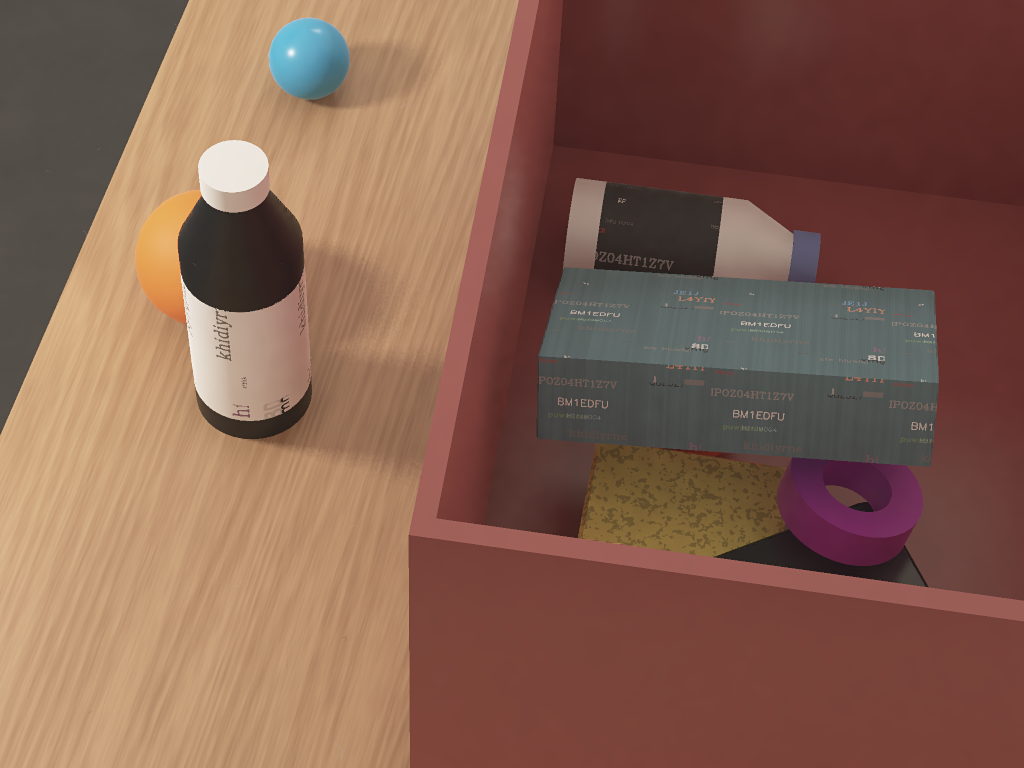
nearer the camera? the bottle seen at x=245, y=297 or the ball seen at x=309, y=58 I'd say the bottle.
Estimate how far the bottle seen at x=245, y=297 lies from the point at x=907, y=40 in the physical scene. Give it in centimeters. Roughly 35 cm in a straight line.
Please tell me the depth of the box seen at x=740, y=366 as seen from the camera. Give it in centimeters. Estimated at 99 cm.
